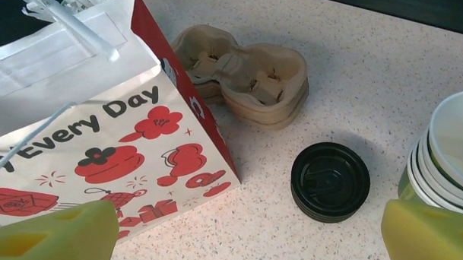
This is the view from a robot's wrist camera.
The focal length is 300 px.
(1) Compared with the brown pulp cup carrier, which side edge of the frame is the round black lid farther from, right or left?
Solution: left
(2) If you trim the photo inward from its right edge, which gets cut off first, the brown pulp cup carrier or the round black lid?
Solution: the round black lid
